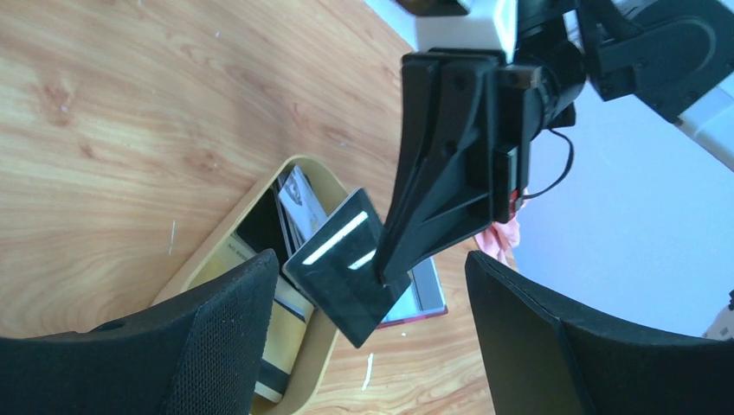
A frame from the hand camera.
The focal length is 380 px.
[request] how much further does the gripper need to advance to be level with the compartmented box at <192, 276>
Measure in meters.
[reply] 0.013
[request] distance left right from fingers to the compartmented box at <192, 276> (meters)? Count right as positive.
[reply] -0.092
